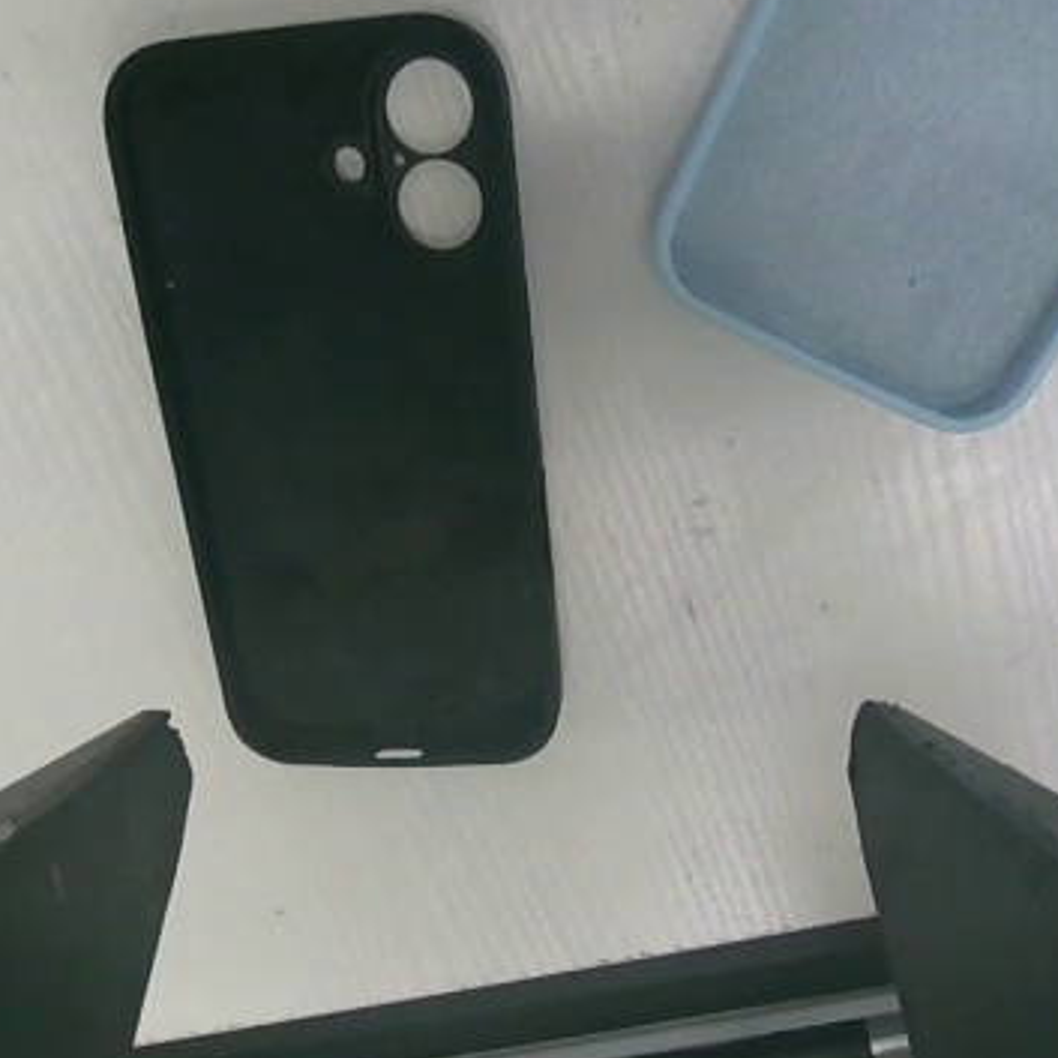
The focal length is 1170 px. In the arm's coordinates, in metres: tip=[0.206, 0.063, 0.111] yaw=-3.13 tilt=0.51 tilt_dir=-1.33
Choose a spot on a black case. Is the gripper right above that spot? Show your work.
Black case: at (349, 397)
Where the gripper would land: (583, 497)
Error right in the image ≈ -0.047 m
Error up in the image ≈ 0.022 m
Image right, in the arm's axes = (cos(yaw), sin(yaw)) = (cos(-3.13), sin(-3.13)) = (-1.000, -0.012)
Image up, in the arm's axes = (-sin(yaw), cos(yaw)) = (0.012, -1.000)
Move = error right × image right + error up × image up = -0.047 × (-1.000, -0.012) + 0.022 × (0.012, -1.000) = (0.047, -0.021) m
New position = tip + move = (0.206, 0.063) + (0.047, -0.021) = (0.253, 0.042) m
Length of the move = √(0.047² + (-0.021)²) = 0.051 m
Lined up (within 0.02 m)? 0.051 ≥ 0.02, so no
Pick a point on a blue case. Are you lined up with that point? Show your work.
Blue case: at (987, 49)
Where the gripper would land: (583, 497)
Error right in the image ≈ 0.068 m
Error up in the image ≈ 0.083 m
Image right, in the arm's axes = (cos(yaw), sin(yaw)) = (cos(-3.13), sin(-3.13)) = (-1.000, -0.012)
Image up, in the arm's axes = (-sin(yaw), cos(yaw)) = (0.012, -1.000)
Move = error right × image right + error up × image up = 0.068 × (-1.000, -0.012) + 0.083 × (0.012, -1.000) = (-0.067, -0.084) m
New position = tip + move = (0.206, 0.063) + (-0.067, -0.084) = (0.139, -0.021) m
Length of the move = √((-0.067)² + (-0.084)²) = 0.107 m
Lined up (within 0.02 m)? 0.107 ≥ 0.02, so no
